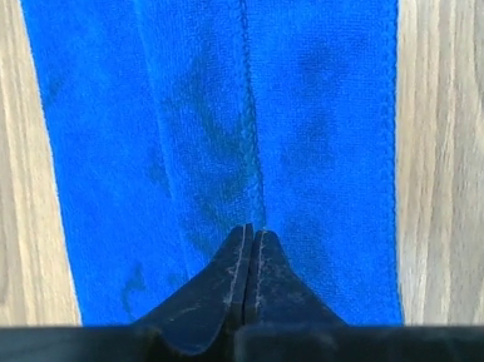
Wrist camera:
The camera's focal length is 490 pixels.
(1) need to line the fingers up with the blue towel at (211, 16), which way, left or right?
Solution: left
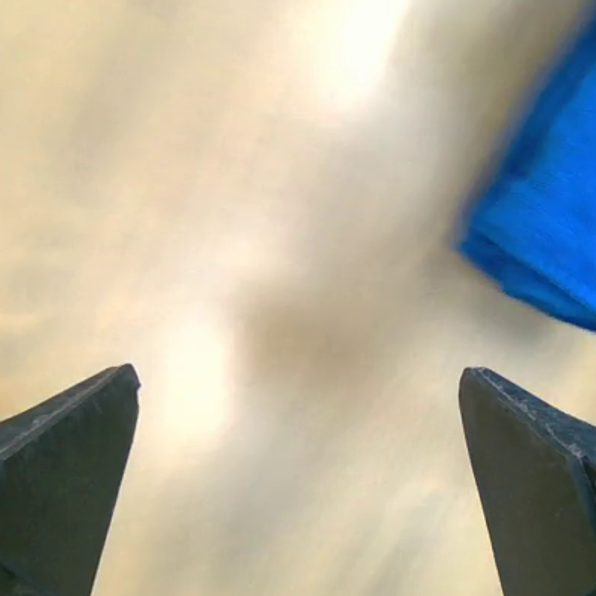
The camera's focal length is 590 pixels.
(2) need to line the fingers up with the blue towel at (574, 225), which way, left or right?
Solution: right
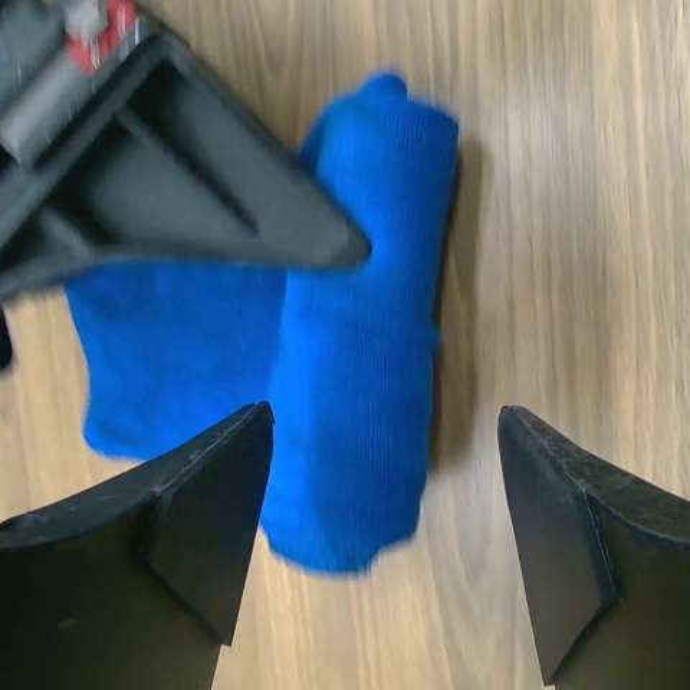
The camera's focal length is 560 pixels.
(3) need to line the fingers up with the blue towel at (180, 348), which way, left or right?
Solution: left
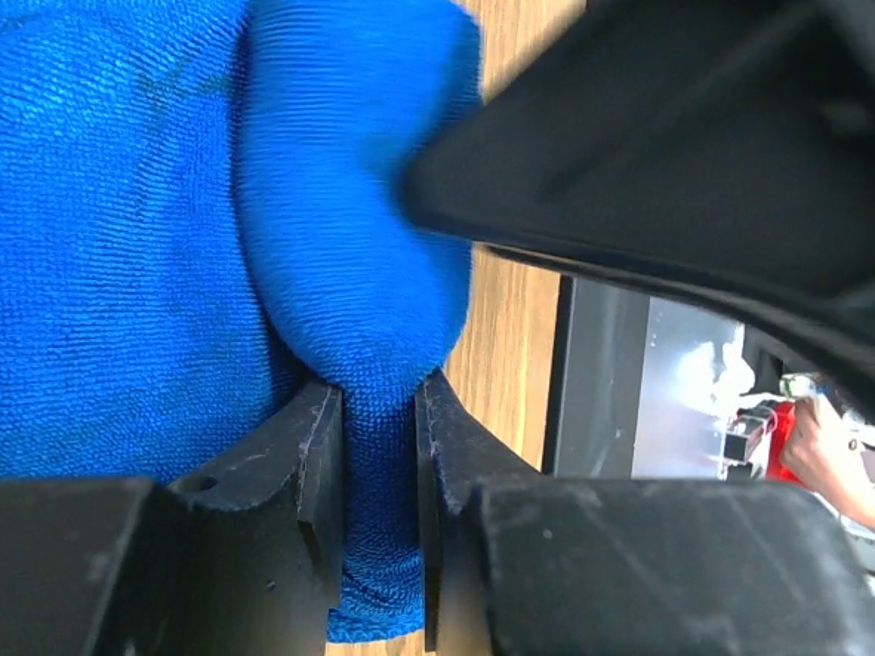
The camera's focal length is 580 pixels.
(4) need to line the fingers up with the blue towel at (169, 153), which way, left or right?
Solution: left
